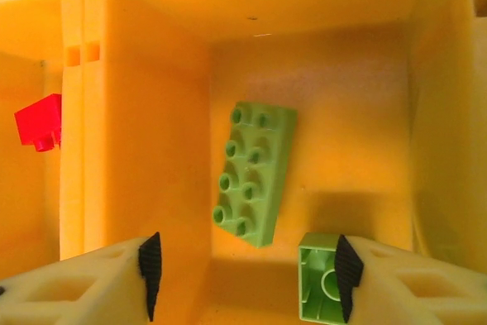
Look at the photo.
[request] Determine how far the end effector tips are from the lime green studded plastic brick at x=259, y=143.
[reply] About 2.8 inches.
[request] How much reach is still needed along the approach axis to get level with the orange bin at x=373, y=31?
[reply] About 3.4 inches.
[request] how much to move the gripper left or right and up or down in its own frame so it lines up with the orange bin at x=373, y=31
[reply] Right by 2.3 inches; up by 1.9 inches.
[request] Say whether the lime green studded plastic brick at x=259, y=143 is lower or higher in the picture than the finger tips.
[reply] Higher.
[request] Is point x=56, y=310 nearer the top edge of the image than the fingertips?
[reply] No.
